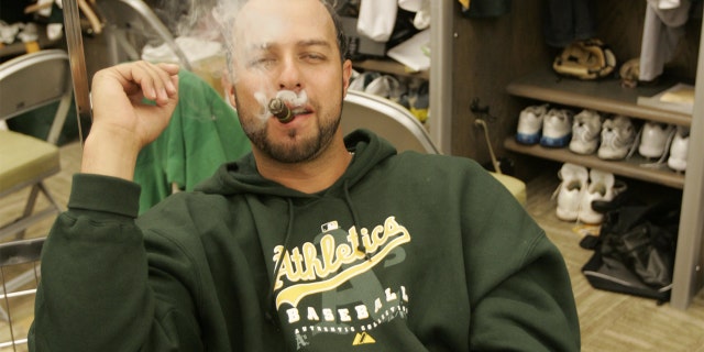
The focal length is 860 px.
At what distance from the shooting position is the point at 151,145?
85.4 inches

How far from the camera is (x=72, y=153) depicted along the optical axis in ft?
14.4

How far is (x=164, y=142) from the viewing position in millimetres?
2148

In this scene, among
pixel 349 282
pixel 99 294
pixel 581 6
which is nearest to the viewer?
pixel 99 294

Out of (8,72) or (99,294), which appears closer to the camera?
(99,294)

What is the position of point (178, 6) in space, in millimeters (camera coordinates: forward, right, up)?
(1523, -308, 302)

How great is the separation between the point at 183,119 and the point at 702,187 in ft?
5.06

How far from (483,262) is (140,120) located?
1.84 ft

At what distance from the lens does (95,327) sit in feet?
3.42

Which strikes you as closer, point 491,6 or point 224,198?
point 224,198

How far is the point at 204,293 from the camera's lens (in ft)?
4.02

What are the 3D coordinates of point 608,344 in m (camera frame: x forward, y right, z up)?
(2.53, 0.76, -0.50)

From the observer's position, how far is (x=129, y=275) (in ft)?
3.49

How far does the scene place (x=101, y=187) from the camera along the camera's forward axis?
1056 millimetres

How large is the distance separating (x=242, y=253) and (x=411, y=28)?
228cm

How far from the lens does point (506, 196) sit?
4.58 ft

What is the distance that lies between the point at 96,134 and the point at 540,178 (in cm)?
284

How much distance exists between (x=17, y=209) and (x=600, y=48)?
2.52 meters

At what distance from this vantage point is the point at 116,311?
1.05 meters

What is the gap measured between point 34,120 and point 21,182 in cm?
173

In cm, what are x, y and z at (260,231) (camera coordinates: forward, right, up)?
(134, -14, -9)

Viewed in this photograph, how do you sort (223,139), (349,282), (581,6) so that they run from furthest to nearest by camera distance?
(581,6) > (223,139) > (349,282)
